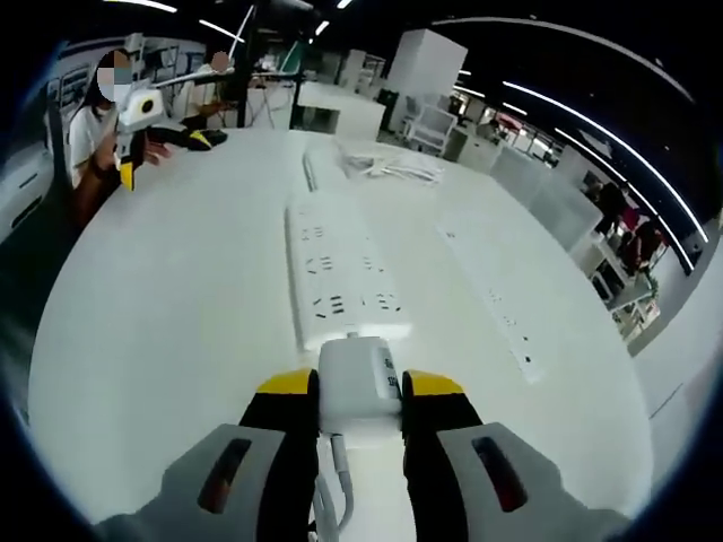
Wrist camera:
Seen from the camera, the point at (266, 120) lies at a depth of 162.8 centimeters.
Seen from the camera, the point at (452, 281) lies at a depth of 29.8 centimeters.
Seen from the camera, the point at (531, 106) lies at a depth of 302.6 centimeters.
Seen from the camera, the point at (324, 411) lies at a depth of 8.4 centimeters.
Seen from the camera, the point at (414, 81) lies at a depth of 335.5 centimeters.
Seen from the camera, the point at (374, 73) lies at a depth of 379.7 centimeters.
